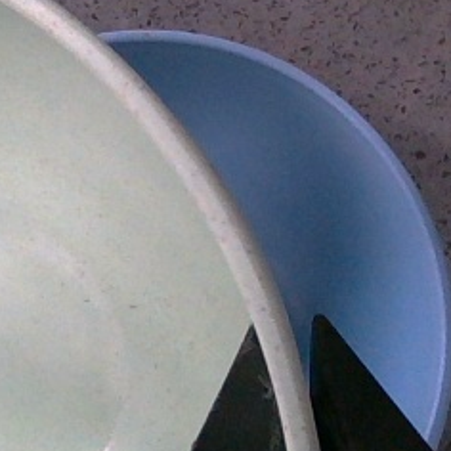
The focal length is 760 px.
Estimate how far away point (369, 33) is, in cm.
25.8
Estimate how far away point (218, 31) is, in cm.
26.0
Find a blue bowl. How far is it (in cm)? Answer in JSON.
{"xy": [297, 128], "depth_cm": 18.9}
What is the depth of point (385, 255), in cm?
17.5
